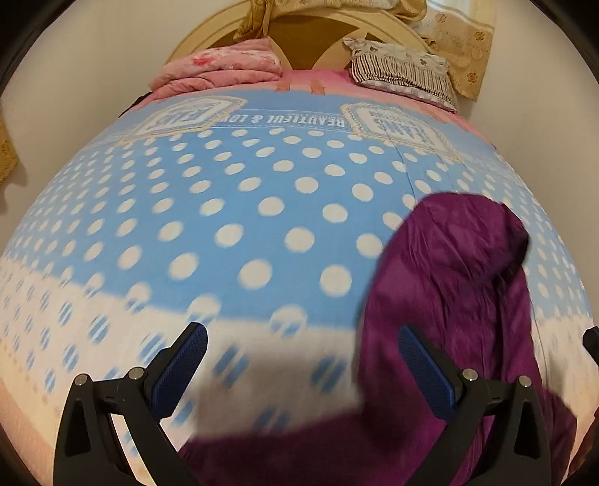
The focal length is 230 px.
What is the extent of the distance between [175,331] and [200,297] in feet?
0.130

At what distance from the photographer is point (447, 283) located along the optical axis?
0.164m

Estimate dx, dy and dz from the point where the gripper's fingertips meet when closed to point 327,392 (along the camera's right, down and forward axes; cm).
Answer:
(1.9, 6.7, 2.1)

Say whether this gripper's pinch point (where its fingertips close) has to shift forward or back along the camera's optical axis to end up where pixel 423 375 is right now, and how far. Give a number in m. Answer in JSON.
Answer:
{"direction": "back", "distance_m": 0.055}

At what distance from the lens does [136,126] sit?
0.465 m

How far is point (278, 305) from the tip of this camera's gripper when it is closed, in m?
0.066

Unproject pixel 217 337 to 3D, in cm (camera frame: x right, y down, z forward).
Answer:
(-6.8, 6.5, 17.1)

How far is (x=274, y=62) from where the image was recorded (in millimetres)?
682

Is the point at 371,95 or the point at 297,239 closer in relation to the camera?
the point at 297,239

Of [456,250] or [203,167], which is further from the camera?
[203,167]

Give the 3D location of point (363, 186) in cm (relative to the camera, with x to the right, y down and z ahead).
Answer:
(8.4, -9.7, 30.0)

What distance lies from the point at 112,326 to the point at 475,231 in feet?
1.150

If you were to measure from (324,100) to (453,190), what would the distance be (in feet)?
1.496

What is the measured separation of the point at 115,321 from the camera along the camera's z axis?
163 millimetres

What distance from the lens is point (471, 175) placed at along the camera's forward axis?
0.383 metres

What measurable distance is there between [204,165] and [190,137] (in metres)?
0.141

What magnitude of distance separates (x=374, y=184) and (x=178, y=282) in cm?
27.7

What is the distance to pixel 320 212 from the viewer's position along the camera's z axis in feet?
0.865

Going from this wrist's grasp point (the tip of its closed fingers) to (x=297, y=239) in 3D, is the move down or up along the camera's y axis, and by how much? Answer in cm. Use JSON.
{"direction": "up", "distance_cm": 5.3}

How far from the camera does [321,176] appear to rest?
307mm

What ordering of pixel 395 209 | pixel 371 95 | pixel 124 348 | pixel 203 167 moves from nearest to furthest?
pixel 124 348, pixel 395 209, pixel 203 167, pixel 371 95

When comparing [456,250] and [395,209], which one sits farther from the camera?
[395,209]

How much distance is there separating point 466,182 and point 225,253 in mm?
452

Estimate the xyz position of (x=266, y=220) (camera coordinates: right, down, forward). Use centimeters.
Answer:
(-3.9, -4.1, 25.1)

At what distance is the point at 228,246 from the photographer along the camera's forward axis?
22.6cm

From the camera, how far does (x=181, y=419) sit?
0.127m

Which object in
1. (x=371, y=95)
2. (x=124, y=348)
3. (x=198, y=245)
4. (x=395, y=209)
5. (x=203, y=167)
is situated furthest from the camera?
(x=371, y=95)
